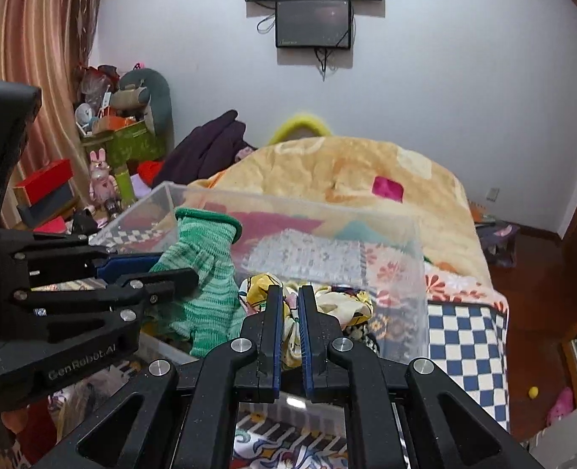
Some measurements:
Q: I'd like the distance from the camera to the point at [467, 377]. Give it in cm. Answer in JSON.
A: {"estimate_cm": 14.8}
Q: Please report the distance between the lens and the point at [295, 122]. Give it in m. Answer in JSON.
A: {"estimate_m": 1.405}
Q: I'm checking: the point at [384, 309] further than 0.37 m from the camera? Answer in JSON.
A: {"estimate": false}
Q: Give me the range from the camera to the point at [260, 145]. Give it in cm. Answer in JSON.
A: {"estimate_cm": 155.5}
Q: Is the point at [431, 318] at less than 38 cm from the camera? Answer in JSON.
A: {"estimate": true}
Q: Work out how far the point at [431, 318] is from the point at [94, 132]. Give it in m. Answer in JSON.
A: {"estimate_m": 1.743}
